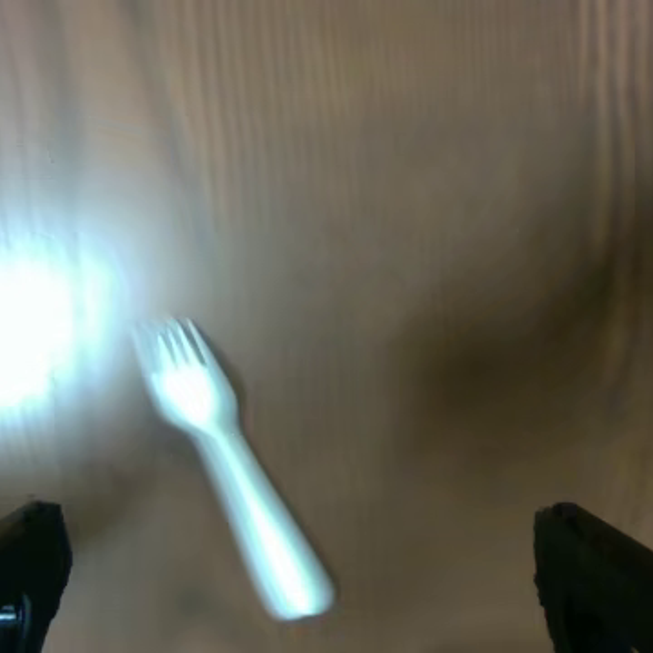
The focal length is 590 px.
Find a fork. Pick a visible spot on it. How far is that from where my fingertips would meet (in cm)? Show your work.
Where the fingertips would meet: pixel (284, 536), depth ≈ 9.5 cm
Fork: pixel (187, 383), depth ≈ 27.5 cm
Forward = object depth - fingertip depth = 27.5 - 9.5 = 18.0 cm
Right of the fingertips ≈ -4.7 cm
Down from the fingertips ≈ -0.8 cm
Total distance = sqrt(forward^2 + right^2 + down^2) = sqrt(18.0^2 + (-4.7)^2 + (-0.8)^2) = 18.6 cm
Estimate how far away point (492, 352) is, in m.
0.280
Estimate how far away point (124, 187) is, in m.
0.264
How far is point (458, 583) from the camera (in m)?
0.294
